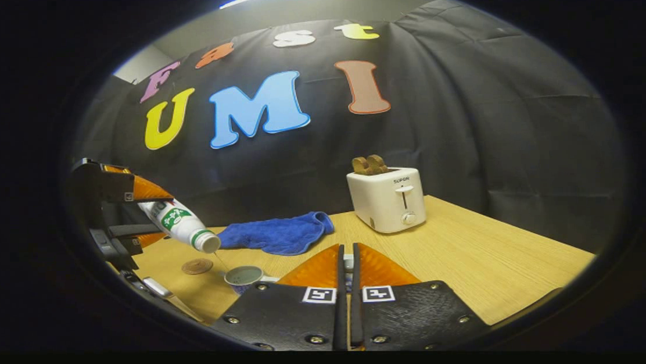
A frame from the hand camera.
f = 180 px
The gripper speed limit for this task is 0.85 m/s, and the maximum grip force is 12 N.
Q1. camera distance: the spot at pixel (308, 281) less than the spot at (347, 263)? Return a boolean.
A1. true

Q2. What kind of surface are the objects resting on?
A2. The objects are resting on a light wood-coloured tabletop.

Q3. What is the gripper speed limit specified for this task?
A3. 0.85 m/s

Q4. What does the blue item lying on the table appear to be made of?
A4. Soft fabric

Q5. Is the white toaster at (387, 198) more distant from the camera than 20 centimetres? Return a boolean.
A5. true

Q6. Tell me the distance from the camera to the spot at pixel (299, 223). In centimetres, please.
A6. about 43.7 centimetres

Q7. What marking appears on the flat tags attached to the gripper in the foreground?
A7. A square black-and-white pattern

